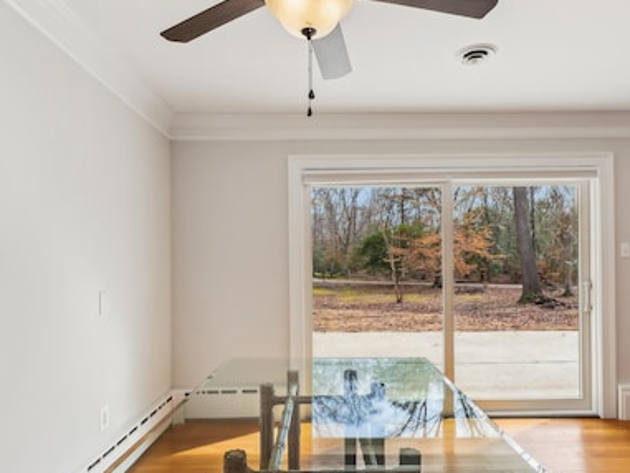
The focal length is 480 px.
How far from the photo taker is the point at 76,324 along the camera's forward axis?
2301mm

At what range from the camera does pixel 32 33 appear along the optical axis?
2036 millimetres

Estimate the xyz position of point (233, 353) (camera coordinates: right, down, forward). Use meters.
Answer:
(-0.63, 0.91, 3.68)

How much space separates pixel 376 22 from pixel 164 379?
109 inches

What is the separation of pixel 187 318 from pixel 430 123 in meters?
2.41

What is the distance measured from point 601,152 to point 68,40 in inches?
144

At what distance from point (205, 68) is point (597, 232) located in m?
3.12

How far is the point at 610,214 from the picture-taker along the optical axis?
370 centimetres

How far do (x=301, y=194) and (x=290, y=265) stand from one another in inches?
22.1

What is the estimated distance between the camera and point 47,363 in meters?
2.04

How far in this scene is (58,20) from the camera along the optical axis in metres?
2.17

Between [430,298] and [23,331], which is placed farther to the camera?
[430,298]

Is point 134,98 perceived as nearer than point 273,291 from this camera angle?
Yes

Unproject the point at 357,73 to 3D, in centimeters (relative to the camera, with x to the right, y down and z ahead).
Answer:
(26, -97, 294)

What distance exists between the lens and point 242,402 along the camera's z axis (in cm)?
205

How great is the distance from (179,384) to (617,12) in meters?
3.55

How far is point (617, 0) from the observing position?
2141mm

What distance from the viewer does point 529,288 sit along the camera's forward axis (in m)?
3.83

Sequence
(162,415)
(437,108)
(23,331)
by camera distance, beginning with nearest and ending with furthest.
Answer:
(23,331) → (162,415) → (437,108)

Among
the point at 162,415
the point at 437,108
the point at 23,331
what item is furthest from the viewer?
the point at 437,108

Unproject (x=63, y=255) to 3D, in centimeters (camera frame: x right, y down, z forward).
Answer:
(-114, 9, 221)

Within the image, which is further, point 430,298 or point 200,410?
point 430,298

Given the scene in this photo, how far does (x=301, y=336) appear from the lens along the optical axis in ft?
12.1
